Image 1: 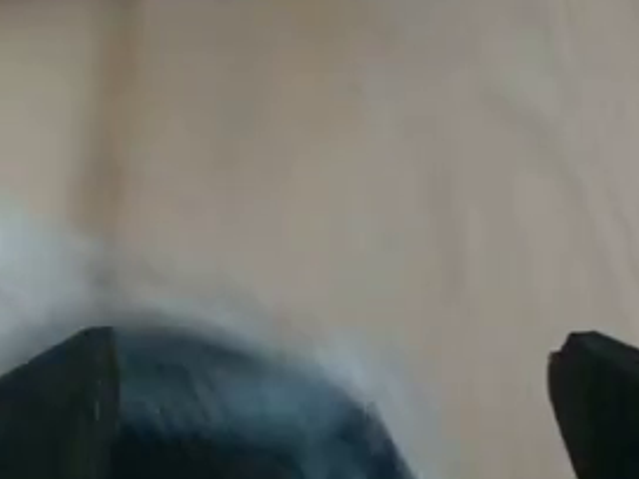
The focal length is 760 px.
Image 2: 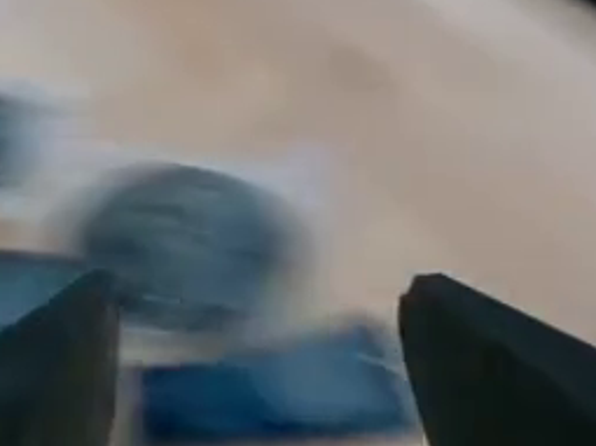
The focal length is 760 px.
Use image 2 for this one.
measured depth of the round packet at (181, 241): 11.8 inches.
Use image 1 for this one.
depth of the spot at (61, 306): 6.3 inches.
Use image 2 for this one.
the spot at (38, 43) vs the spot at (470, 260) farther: The spot at (38, 43).
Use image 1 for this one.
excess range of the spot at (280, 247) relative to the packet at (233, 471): 1.2 inches.
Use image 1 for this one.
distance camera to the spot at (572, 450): 4.1 inches.
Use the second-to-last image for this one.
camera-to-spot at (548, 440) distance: 6.5 inches.
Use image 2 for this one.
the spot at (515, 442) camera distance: 3.3 inches.
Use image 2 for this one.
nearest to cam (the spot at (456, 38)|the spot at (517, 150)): The spot at (517, 150).
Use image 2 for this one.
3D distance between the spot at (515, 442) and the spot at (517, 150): 11.3 inches.
